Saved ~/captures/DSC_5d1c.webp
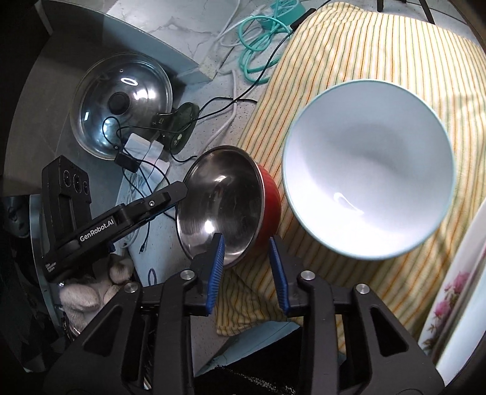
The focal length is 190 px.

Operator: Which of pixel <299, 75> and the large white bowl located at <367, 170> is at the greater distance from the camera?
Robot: pixel <299, 75>
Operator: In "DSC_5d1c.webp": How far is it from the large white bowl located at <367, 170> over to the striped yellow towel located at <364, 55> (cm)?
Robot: 14.6
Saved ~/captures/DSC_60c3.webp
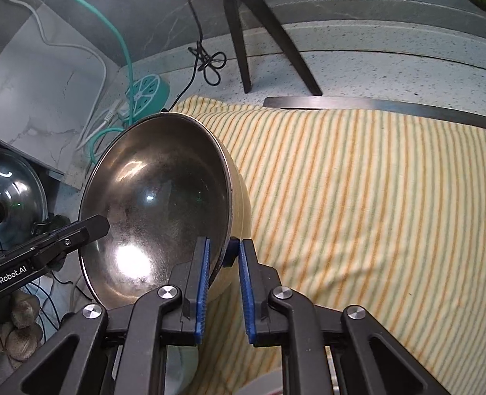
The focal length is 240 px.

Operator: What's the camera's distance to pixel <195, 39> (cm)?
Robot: 36.6
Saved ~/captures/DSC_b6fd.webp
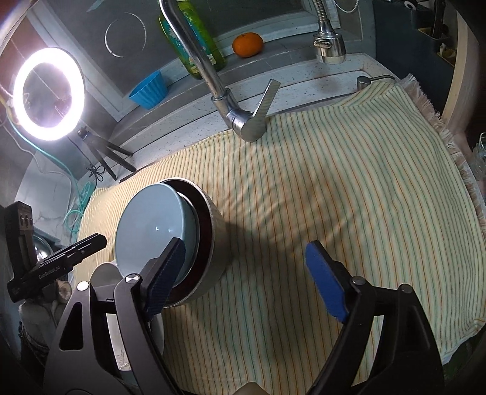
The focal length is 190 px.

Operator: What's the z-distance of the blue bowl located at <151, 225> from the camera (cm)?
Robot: 16.8
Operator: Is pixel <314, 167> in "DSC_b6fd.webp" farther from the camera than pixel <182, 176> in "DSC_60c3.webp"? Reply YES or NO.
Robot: YES.
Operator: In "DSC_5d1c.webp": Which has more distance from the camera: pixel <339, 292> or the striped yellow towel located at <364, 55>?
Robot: striped yellow towel located at <364, 55>
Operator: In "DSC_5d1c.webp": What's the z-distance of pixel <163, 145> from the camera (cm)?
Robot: 40.9
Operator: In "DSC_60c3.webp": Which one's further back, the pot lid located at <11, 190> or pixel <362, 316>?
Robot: pot lid located at <11, 190>
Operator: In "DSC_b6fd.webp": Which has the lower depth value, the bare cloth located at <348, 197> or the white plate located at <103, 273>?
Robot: bare cloth
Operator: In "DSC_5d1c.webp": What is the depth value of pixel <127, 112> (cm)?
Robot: 38.4
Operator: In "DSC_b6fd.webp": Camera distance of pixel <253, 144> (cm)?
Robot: 28.7
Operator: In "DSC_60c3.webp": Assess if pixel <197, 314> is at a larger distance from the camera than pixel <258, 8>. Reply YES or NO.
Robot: NO.
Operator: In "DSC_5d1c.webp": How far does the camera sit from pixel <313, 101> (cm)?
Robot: 11.0
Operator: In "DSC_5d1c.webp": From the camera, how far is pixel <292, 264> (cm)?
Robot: 8.8
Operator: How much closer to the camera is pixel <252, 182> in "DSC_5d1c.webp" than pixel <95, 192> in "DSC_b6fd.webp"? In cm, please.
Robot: 30.3
